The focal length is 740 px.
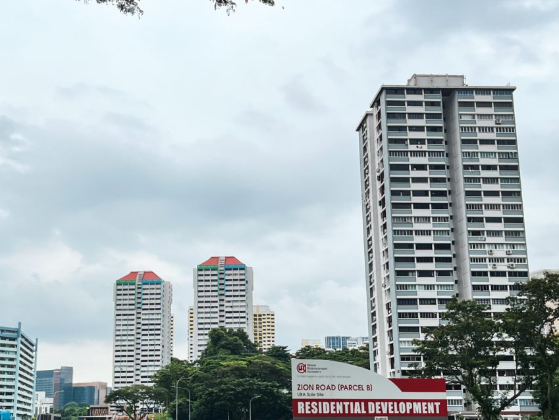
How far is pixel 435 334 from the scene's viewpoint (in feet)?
221

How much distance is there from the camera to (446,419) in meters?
22.9

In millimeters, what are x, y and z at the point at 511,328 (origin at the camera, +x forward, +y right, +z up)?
(63238, 19135, -9866)

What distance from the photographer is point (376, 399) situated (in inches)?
904

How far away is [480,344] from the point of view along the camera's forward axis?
65.7 metres

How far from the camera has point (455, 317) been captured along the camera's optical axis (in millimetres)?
67757

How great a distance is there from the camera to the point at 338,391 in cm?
2270

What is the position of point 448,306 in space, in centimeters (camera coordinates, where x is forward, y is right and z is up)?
(6850, 1521, -884)

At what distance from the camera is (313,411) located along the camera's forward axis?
22367 mm

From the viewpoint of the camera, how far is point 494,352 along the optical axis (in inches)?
2640

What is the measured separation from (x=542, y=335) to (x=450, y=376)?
30.7ft

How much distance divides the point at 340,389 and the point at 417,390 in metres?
2.62

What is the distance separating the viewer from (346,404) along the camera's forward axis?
2263cm

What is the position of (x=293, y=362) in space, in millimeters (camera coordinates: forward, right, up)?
(22870, 408, -4741)

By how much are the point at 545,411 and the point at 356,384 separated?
4910cm
